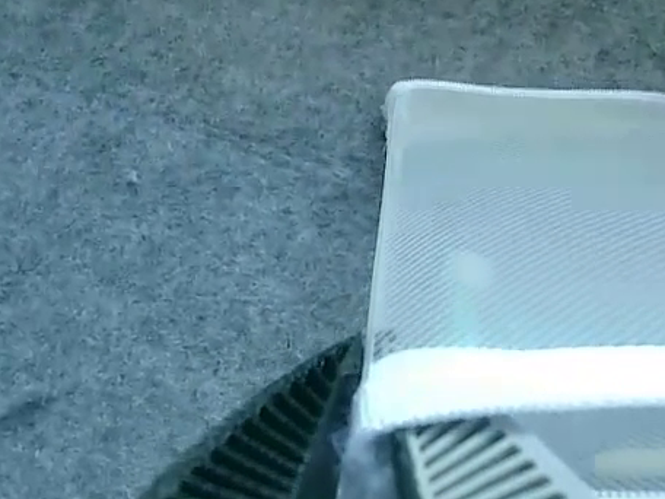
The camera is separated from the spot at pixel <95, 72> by 12.4 in.
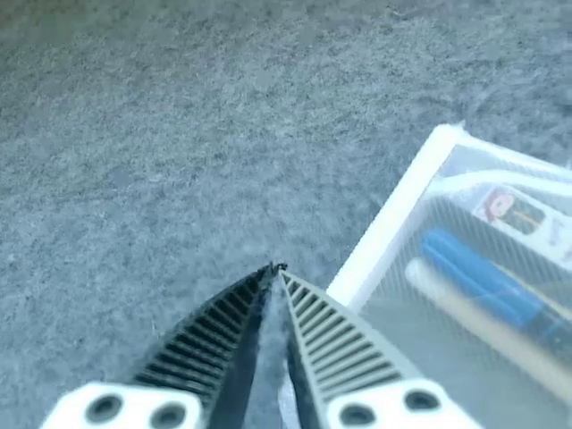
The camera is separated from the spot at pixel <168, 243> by 7.6 in.
